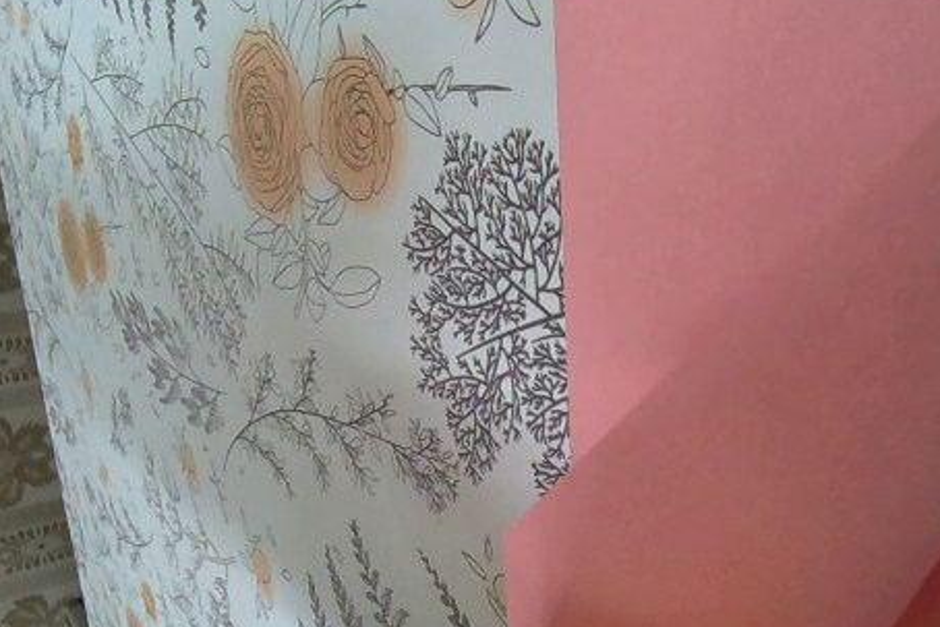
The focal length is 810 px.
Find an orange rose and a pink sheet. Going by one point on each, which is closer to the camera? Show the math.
Orange rose: pixel (266, 116), depth ≈ 17.9 cm
Pink sheet: pixel (849, 251), depth ≈ 7.6 cm
Depths: 7.6 < 17.9
Closer to the camera: pink sheet
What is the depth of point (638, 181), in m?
0.098
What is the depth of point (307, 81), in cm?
16.2
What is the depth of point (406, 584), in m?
0.174
